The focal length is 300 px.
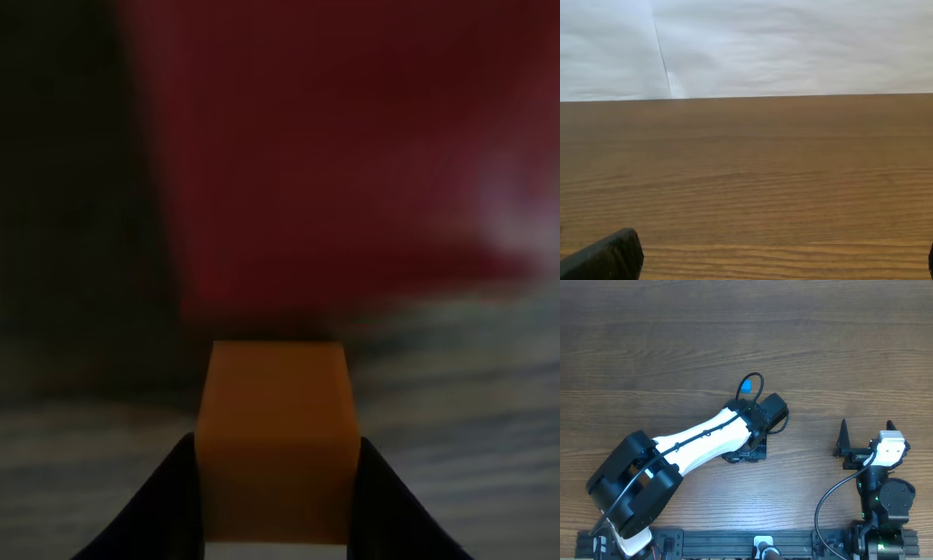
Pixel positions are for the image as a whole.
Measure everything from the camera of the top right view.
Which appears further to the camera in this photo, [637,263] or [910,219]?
[910,219]

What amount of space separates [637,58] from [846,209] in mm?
494

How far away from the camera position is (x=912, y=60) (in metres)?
0.564

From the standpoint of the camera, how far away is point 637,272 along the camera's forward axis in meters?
0.101

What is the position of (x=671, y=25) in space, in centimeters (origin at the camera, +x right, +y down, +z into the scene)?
(-13.5, -20.9, 58.2)

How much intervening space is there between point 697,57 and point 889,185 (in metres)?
0.427

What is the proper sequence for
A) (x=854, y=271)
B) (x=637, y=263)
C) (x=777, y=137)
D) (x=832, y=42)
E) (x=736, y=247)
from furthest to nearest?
(x=832, y=42) > (x=777, y=137) > (x=736, y=247) > (x=854, y=271) > (x=637, y=263)

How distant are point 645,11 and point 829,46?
34.1 cm

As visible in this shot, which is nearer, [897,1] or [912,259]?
[912,259]

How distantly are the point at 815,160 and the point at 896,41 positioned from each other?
1.021 feet

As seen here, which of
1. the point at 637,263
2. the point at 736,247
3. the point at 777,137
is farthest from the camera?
the point at 777,137

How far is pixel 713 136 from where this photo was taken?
509mm

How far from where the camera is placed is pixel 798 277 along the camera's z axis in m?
0.269

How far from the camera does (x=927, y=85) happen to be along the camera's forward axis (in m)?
0.587

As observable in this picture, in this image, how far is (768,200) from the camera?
0.364m

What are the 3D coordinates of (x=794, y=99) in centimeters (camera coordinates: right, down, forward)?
(10.0, -8.2, 61.4)

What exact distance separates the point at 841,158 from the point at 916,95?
0.291 m

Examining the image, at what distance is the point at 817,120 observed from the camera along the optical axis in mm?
528

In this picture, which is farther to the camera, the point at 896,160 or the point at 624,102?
the point at 624,102

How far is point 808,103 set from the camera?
0.592m

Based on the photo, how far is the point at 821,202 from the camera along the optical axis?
0.352m

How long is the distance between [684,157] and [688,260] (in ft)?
0.620

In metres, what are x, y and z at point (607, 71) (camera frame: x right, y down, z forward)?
(-0.274, -0.135, 0.646)
